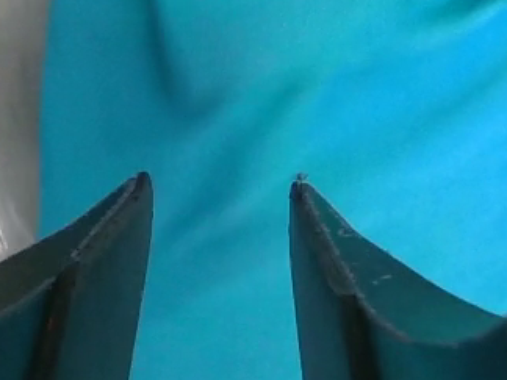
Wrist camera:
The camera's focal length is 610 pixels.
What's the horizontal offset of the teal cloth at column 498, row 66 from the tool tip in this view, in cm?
right by 10.3
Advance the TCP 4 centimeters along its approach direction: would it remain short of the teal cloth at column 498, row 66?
yes
